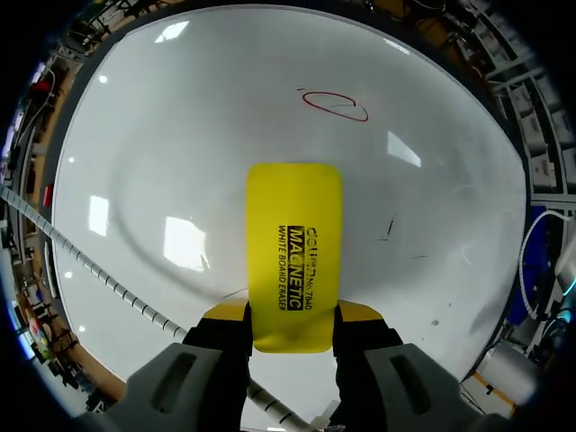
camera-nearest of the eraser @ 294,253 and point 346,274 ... eraser @ 294,253
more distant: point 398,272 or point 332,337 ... point 398,272
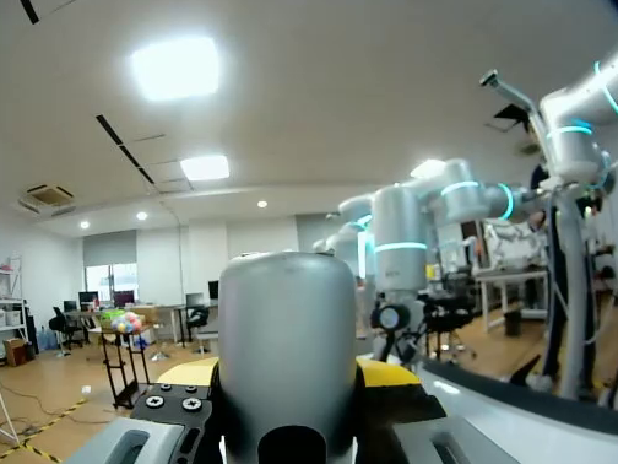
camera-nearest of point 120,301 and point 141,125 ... point 141,125
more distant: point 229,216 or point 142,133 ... point 229,216
